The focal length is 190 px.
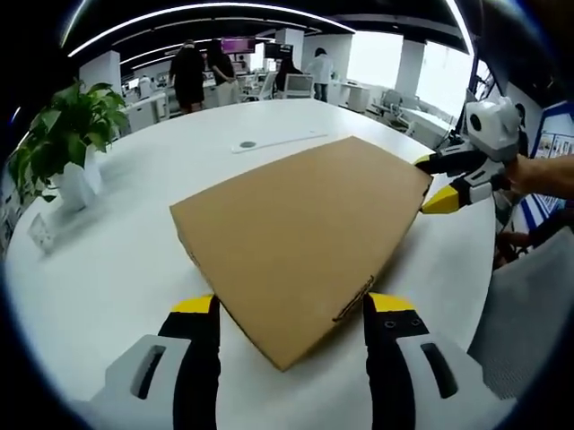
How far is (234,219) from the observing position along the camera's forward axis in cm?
13.3

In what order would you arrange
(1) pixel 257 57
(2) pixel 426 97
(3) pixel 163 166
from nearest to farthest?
1. (3) pixel 163 166
2. (2) pixel 426 97
3. (1) pixel 257 57

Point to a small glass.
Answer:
(40, 230)

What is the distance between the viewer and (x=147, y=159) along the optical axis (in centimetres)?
40.4

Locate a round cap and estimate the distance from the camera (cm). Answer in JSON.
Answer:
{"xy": [247, 144], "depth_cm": 45.5}

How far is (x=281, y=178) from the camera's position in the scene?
171 mm

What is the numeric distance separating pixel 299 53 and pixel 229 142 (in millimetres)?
6841

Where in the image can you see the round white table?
[117, 260]

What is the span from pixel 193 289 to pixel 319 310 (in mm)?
160

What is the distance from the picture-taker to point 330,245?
12.4 centimetres

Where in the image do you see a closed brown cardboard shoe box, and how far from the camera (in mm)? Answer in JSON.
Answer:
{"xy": [300, 228], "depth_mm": 132}

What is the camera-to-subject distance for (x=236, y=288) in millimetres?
97

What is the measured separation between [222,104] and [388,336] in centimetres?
309.5

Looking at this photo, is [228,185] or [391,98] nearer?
[228,185]

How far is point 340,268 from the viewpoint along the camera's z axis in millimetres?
113

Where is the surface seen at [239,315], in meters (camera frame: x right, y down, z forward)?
(-0.029, 0.054, 0.087)

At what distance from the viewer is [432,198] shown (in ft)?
0.56

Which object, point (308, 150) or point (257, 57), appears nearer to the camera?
point (308, 150)

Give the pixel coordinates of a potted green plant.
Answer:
[67,134]

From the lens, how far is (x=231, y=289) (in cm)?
9.7

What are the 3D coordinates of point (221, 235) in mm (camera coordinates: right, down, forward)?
(-49, 15, 122)

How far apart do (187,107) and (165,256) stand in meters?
2.74
